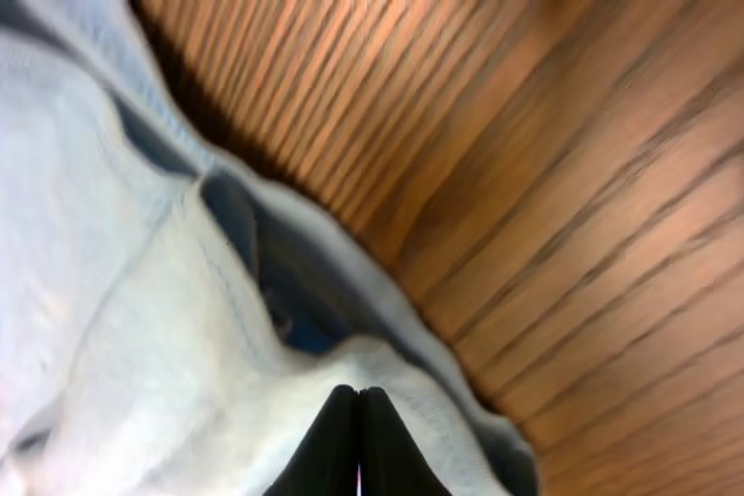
- For alignment with the cloth @ (37, 269), how should the TCP move sideways and vertically in the tool frame?
- Left by 0.098 metres, then up by 0.009 metres
- Project the fingertip-to-cloth @ (37, 269) vector onto the approach axis: how long is it?
- 0.048 metres
